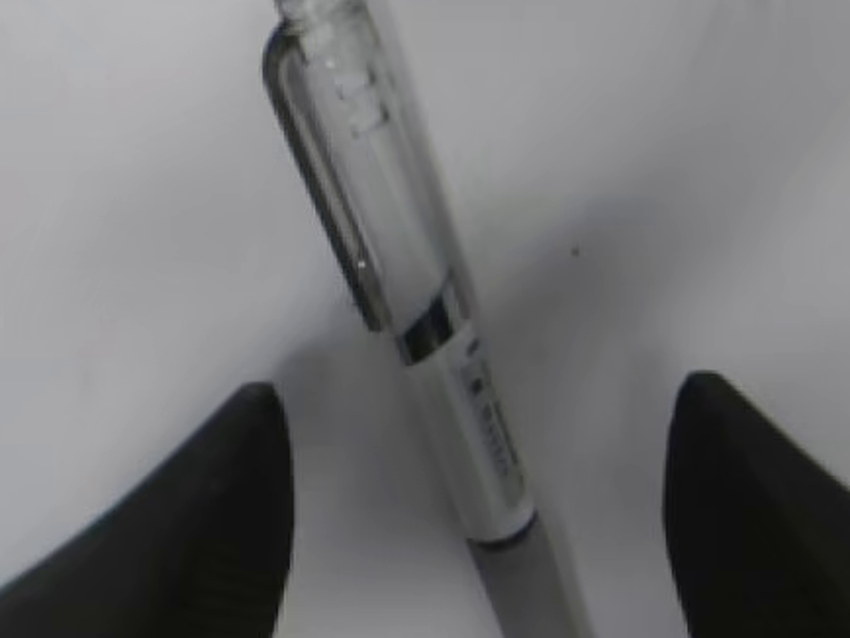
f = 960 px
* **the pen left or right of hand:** left
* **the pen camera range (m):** 0.119
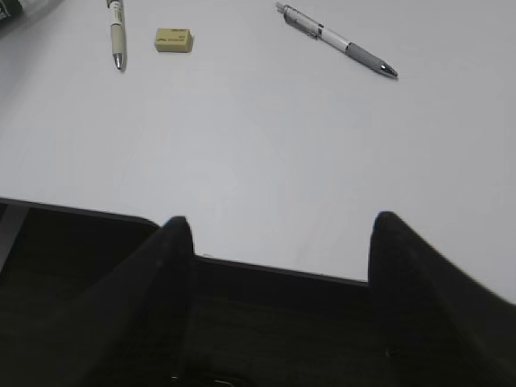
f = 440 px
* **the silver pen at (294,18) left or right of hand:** right
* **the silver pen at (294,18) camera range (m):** 0.438
